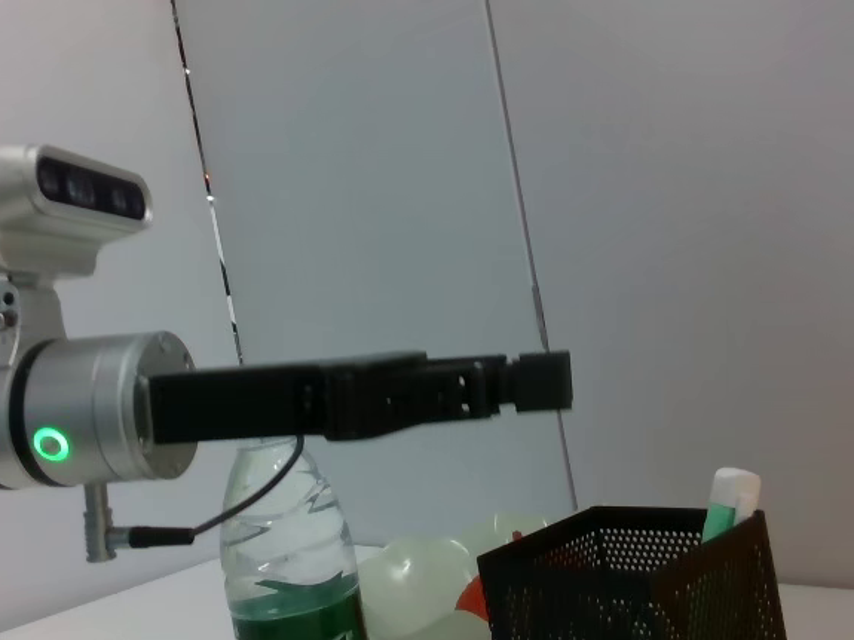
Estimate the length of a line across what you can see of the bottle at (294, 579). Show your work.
Physical span: about 5.8 cm
Edge pixels: (226, 591), (357, 569)
Apparent span = sqrt((357 - 226)^2 + (591 - 569)^2) = 133 px
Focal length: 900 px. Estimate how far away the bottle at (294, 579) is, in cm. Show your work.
Depth = focal length * physical span / apparent span = 900 * 5.8 / 133 = 39.2 cm
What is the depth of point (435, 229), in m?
0.738
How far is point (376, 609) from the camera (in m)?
0.537
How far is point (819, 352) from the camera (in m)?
0.534
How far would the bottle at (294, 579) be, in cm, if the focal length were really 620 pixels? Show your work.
Depth = focal length * physical span / apparent span = 620 * 5.8 / 133 = 27.0 cm
